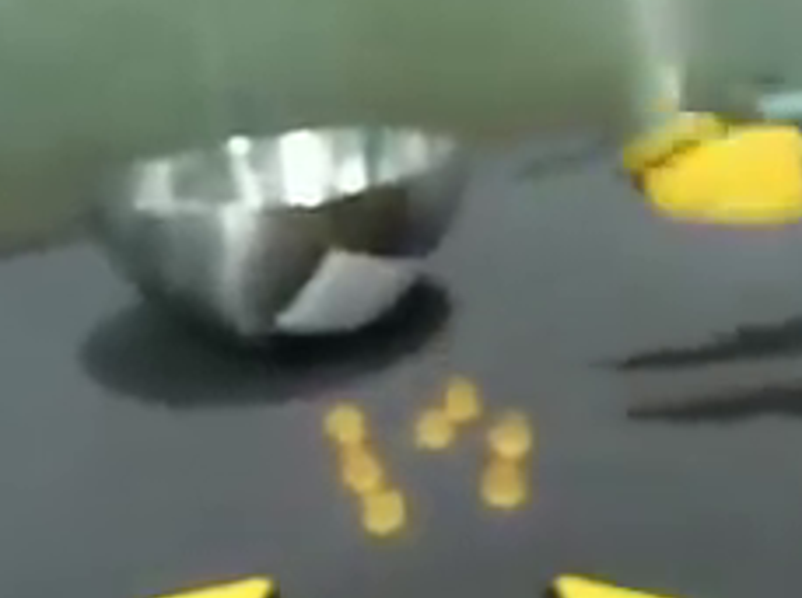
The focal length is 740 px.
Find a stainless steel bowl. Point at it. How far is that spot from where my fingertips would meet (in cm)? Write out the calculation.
Where the fingertips would meet: at (400, 518), depth ≈ 12.4 cm
Stainless steel bowl: at (295, 232), depth ≈ 30.0 cm
Ahead = object depth − fingertip depth = 30.0 − 12.4 = 17.6 cm
Right of the fingertips ≈ -4.6 cm
Down from the fingertips ≈ -5.1 cm
Total distance = √(ahead² + right² + down²) = √(17.6² + (-4.6)² + (-5.1)²) = 18.9 cm
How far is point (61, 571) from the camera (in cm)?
20.4
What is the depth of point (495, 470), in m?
0.249
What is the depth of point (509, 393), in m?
0.312
